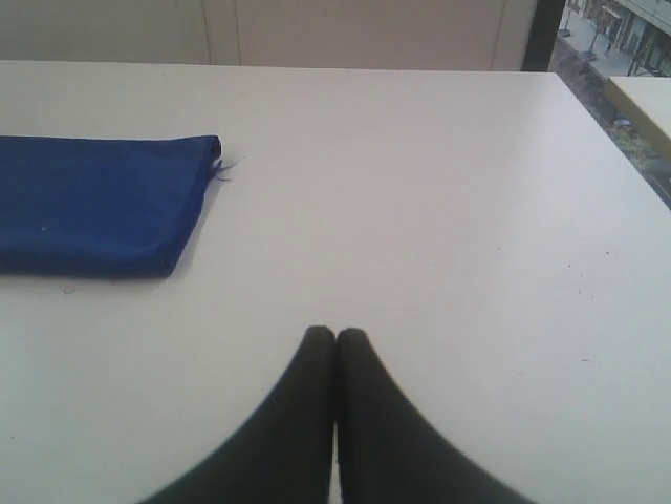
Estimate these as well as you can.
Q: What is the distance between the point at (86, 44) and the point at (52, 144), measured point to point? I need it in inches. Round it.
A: about 15 inches
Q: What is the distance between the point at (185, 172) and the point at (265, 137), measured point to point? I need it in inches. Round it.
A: about 5 inches
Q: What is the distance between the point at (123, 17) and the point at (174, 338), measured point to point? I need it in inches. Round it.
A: about 25 inches
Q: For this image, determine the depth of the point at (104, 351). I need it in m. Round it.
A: about 0.31 meters
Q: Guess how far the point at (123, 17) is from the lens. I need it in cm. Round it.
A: about 78 centimeters
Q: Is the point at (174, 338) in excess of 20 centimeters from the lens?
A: yes
